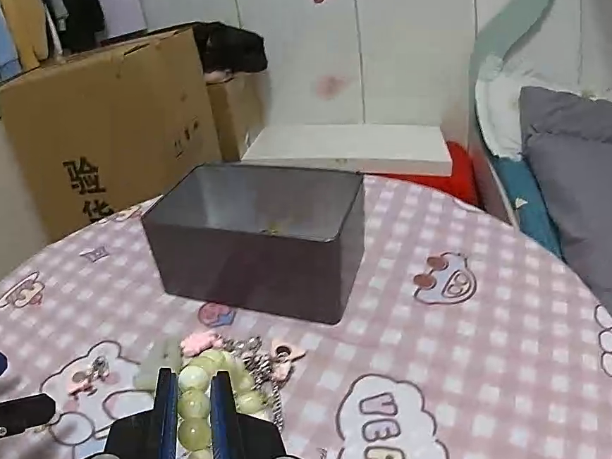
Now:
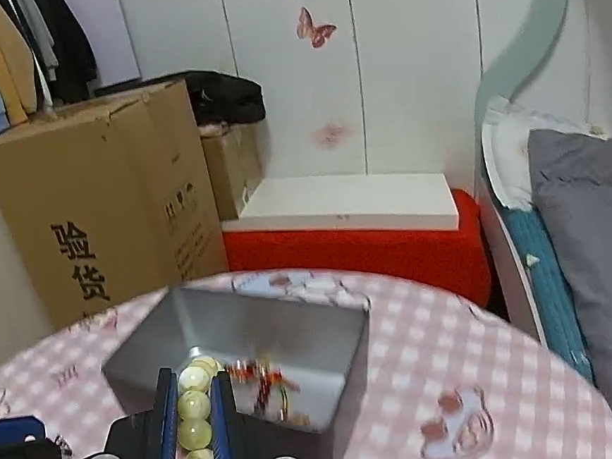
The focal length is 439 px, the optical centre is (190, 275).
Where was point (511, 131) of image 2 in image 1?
[504, 87]
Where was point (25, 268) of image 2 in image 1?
[35, 206]
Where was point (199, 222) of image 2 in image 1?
[205, 160]
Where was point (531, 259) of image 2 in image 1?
[519, 201]
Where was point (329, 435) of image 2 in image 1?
[336, 252]
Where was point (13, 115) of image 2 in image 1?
[26, 62]
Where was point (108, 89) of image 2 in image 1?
[116, 39]
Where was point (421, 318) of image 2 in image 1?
[410, 202]
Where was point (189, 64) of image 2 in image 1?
[194, 16]
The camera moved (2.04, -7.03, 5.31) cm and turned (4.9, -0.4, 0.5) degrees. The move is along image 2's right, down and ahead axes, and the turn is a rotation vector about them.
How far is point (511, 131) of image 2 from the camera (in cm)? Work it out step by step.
Same point in image 1: (504, 87)
Lens distortion: too large to triangulate
Depth by eye ≈ 95.1 cm
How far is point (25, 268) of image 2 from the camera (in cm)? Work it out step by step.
Same point in image 1: (35, 206)
Lens distortion: too large to triangulate
Depth by eye ≈ 114.8 cm
